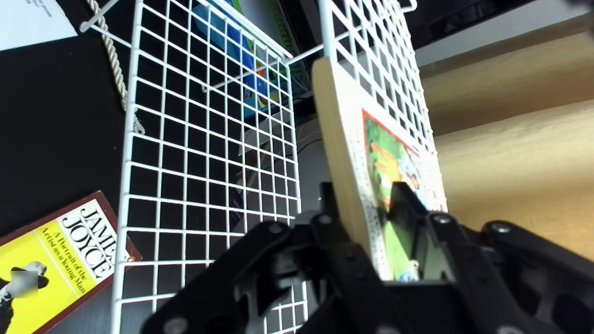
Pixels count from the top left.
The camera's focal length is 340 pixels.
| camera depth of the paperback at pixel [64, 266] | 37.4 centimeters |
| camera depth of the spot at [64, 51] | 43.6 centimeters |
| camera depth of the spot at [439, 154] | 51.1 centimeters |
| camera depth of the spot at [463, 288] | 8.4 centimeters |
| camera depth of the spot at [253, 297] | 10.3 centimeters |
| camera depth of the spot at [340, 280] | 8.7 centimeters |
